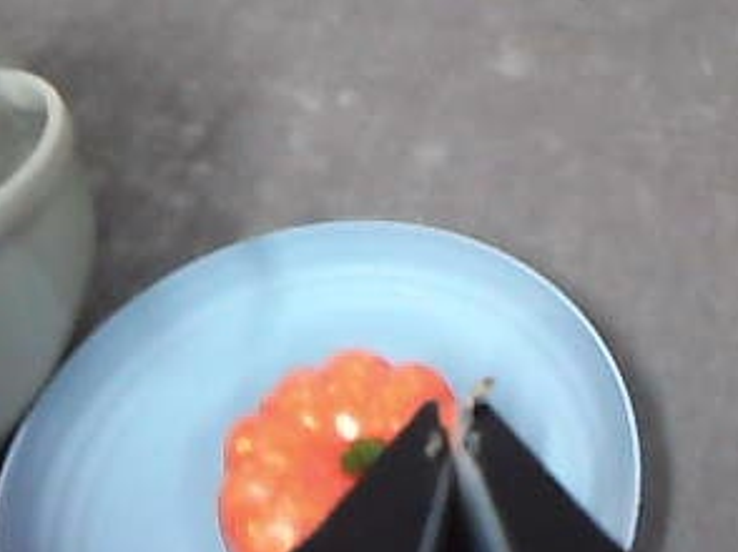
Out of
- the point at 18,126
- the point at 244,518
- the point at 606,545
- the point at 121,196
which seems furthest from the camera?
the point at 121,196

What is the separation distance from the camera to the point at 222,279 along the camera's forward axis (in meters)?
0.418

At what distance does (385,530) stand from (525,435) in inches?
11.25

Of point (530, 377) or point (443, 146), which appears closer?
point (530, 377)

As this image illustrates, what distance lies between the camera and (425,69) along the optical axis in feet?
1.662

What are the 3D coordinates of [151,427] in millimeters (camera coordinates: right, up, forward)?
(-74, -52, 401)

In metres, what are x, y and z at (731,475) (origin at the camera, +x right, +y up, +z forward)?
(0.115, -0.063, 0.356)

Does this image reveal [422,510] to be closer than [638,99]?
Yes

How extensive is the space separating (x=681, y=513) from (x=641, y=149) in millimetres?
161

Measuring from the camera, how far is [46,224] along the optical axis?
367 millimetres

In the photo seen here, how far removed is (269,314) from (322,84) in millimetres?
136

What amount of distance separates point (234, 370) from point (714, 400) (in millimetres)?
167

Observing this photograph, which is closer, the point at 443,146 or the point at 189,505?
the point at 189,505

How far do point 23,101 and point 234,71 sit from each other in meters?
0.184

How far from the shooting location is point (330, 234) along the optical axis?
0.418 m

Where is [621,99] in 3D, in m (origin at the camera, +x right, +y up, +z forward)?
(0.107, 0.075, 0.472)

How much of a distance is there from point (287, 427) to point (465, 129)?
19.5 cm

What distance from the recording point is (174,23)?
55.8 cm

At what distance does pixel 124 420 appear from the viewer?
0.402m

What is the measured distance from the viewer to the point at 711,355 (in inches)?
15.17

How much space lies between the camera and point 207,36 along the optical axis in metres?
0.548

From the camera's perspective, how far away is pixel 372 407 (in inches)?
12.81

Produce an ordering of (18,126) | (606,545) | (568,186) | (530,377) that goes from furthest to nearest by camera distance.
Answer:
(568,186) → (530,377) → (18,126) → (606,545)
